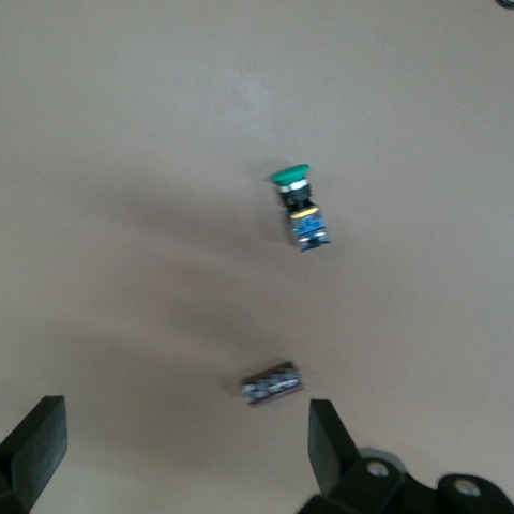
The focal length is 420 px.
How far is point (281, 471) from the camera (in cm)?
49.4
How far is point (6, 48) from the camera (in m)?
0.388
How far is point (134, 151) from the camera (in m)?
0.408
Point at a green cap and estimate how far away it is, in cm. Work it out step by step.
Location: (296, 174)
Edge pixels: (274, 182), (310, 167)
Apparent size = √((310 - 274)² + (182 - 167)²) = 39 px
True size ≈ 3.6 cm
Distance from the camera = focal length · true size / apparent size = 420 · 3.6 / 39 = 38.8 cm
